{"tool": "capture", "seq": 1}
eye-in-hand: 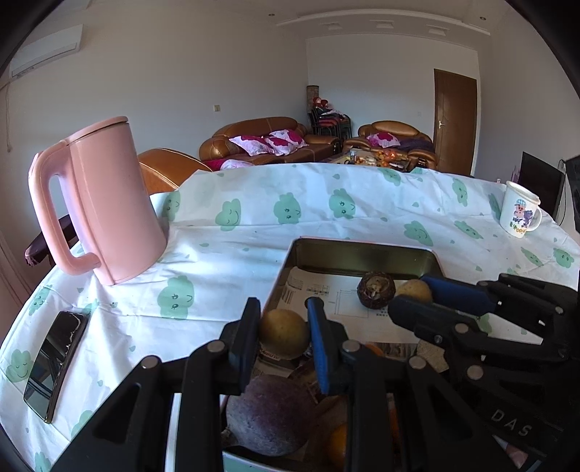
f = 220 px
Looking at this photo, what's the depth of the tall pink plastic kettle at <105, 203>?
I'd say 20.8 cm.
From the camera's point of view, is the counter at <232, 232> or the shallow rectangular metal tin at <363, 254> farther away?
The counter.
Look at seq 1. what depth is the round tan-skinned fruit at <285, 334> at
Estimated at 9.9 cm.
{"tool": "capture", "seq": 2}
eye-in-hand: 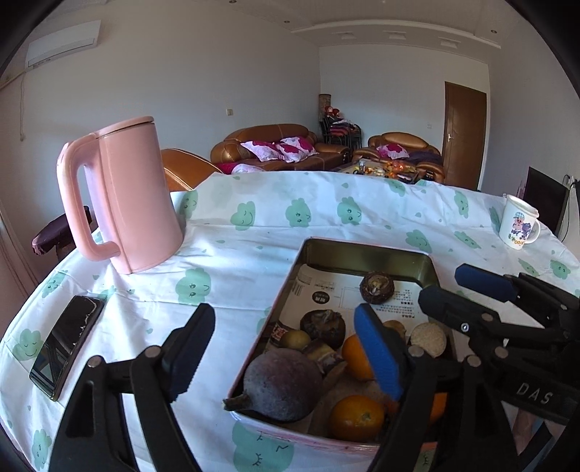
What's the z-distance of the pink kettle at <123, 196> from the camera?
23.5 cm.
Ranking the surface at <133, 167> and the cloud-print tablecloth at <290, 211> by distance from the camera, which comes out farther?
My answer is the cloud-print tablecloth at <290, 211>.
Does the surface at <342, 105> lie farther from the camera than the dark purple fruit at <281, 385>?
yes
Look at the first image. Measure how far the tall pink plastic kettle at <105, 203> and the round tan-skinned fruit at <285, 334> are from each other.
Straight line: 26.8 cm.
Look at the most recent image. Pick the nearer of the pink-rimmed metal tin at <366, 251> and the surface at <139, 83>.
The pink-rimmed metal tin at <366, 251>, it seems.
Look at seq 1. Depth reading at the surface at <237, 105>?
Approximately 261.6 cm.
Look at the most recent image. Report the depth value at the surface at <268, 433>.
I'd estimate 9.8 cm.
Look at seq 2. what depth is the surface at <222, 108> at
Approximately 236.7 cm.
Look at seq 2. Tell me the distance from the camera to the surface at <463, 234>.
33.2 cm, roughly.
